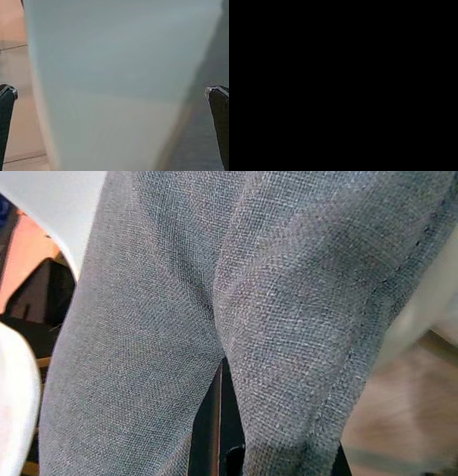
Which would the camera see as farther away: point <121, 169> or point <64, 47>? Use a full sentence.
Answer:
Of point <121, 169> and point <64, 47>, the more distant from the viewpoint is point <64, 47>.
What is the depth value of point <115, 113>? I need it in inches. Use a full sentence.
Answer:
The camera is separated from point <115, 113> by 14.7 inches.
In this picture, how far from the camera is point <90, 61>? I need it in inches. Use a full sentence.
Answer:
From where the picture was taken, point <90, 61> is about 16.4 inches away.
